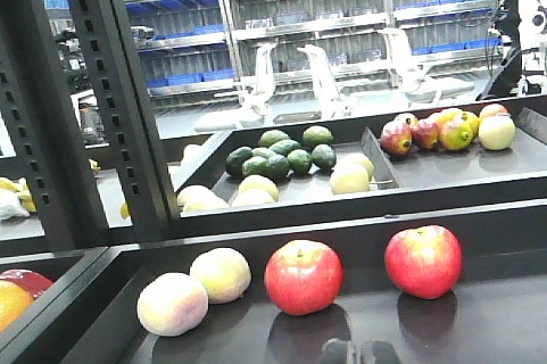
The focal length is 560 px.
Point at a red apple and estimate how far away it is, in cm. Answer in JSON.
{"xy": [423, 256], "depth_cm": 69.0}
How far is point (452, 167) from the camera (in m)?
1.255
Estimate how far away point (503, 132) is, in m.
1.312
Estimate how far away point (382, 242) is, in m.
0.818
